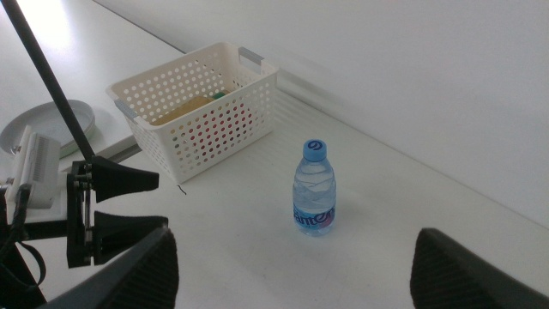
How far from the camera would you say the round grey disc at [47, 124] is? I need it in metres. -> Somewhere near 0.798 metres.
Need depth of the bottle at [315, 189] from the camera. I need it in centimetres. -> About 52.8 centimetres from the camera.
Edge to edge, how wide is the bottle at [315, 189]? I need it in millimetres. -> Approximately 60 millimetres.
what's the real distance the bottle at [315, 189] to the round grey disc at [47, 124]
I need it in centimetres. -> About 59.5 centimetres.
